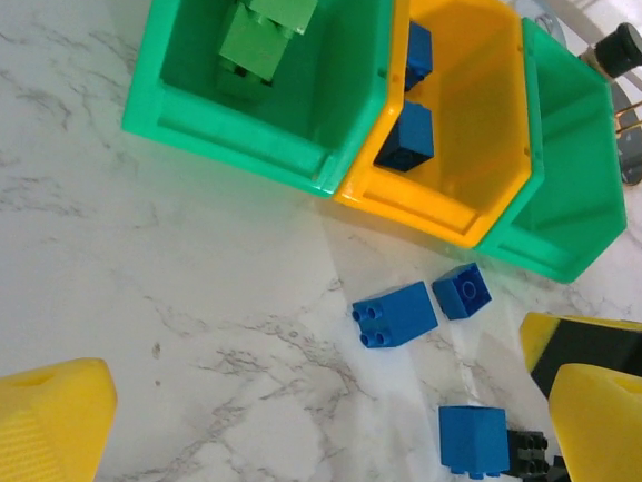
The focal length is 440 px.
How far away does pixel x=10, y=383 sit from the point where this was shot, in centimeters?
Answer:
8.0 cm.
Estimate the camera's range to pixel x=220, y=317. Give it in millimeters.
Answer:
243 mm.
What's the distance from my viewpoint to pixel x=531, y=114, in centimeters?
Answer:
30.4 cm.
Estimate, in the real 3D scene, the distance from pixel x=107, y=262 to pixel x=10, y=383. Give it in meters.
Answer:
0.151 m.
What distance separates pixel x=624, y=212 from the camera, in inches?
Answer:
13.5 in.
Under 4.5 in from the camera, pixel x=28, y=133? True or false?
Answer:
False.
